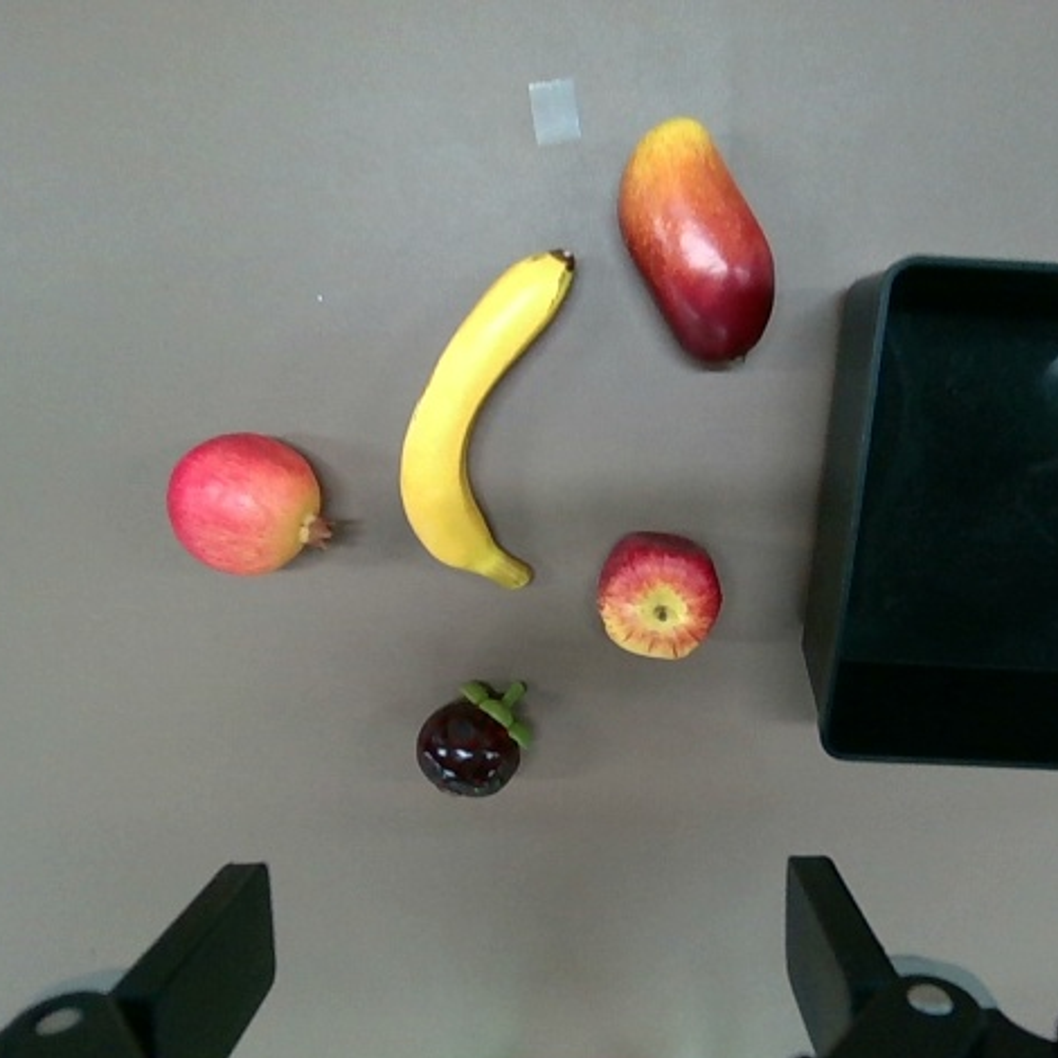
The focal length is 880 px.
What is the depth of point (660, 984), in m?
0.61
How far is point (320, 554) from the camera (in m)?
0.53
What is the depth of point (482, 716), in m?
0.52
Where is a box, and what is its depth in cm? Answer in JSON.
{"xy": [1056, 584], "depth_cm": 52.4}
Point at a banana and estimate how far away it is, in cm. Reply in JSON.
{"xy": [521, 302], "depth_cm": 45.5}
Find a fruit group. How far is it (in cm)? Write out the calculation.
Position in the image: (696, 237)
Edges: (641, 139), (752, 347)
Size in the image = sqrt((752 - 641)^2 + (347 - 139)^2) = 236 px
Real size ≈ 11.7 cm
Depth = focal length * real size / size in the image = 880 * 11.7 / 236 = 43.6 cm
